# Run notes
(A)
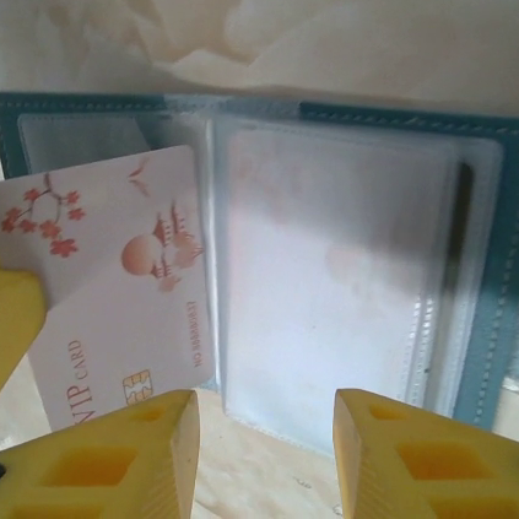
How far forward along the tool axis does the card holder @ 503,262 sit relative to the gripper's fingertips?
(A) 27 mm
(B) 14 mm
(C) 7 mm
A
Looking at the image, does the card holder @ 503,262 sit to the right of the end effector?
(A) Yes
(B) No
A
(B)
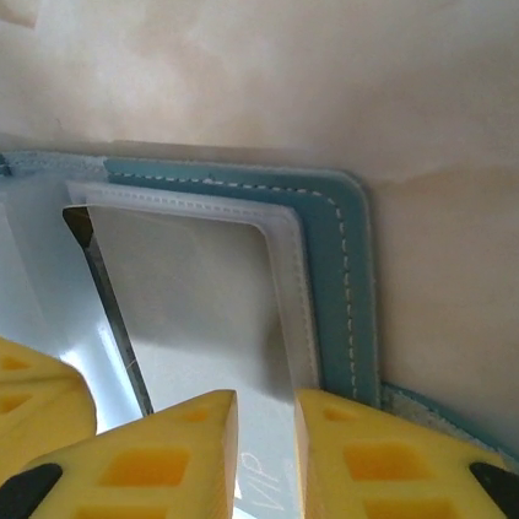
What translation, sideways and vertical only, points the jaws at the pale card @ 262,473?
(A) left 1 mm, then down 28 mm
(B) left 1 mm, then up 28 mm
A
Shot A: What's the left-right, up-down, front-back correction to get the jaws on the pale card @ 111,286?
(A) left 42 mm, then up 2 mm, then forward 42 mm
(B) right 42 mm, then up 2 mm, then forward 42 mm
A
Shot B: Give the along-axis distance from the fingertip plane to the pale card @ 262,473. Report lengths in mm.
8 mm
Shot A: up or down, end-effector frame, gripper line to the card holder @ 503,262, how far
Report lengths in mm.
up 18 mm
